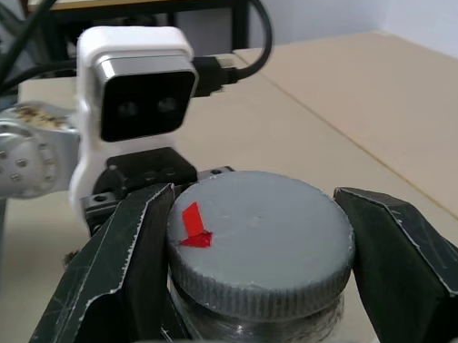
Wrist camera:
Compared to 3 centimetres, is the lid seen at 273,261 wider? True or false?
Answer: True
